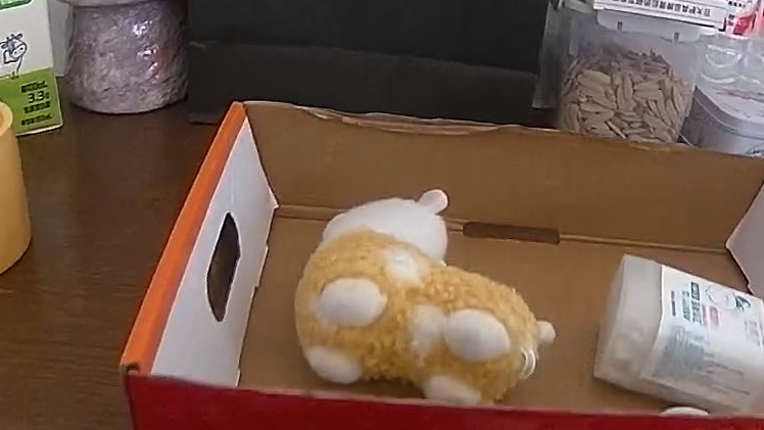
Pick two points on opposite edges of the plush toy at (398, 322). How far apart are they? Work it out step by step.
Physical span ≈ 7.2 cm
Edges: (328, 380), (464, 269)
Span in the image = √((464 − 328)² + (380 − 269)²) = 176 px
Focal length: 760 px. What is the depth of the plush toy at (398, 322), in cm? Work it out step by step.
Depth = focal length × physical span / span in the image = 760 × 7.2 / 176 = 31.1 cm
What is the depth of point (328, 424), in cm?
23.0
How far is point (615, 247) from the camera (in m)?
0.440
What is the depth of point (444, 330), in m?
0.291
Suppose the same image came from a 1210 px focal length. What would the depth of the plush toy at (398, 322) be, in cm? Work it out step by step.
Depth = focal length × physical span / span in the image = 1210 × 7.2 / 176 = 49.5 cm
